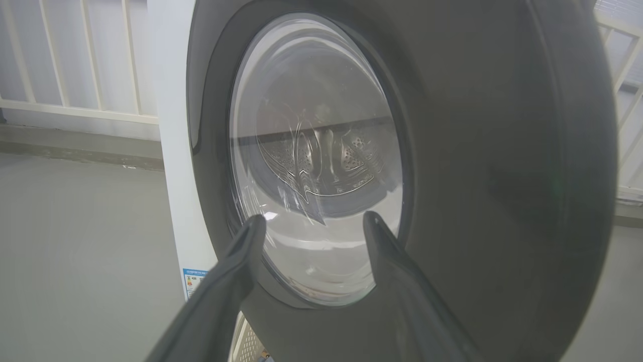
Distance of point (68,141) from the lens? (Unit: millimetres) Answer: Its depth is about 1131 millimetres.
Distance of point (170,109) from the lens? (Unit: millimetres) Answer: The depth is 385 millimetres.
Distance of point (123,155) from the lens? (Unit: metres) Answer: The depth is 1.133 metres.
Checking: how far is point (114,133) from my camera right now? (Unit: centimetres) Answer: That's 120.6 centimetres.
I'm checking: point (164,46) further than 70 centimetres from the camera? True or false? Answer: false
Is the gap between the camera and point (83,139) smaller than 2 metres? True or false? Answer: true
